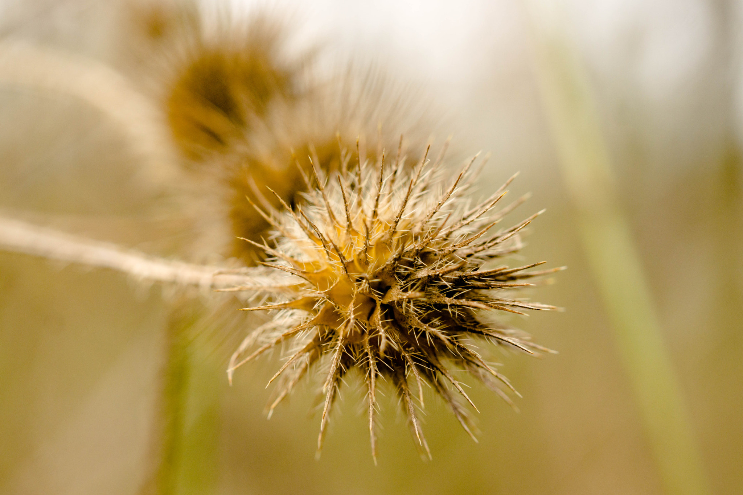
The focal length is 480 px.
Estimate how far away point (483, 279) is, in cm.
3.7
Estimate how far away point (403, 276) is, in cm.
3.7
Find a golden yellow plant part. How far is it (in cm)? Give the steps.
Location: (392, 285)
Opposite edges: (235, 288), (555, 270)
Size in pixels = √((555 - 235)² + (288 - 270)²) = 321 px
True size ≈ 2.5 cm
Depth = focal length · true size / size in pixels = 480 · 2.5 / 321 = 3.7 cm
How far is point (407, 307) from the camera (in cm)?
3.6
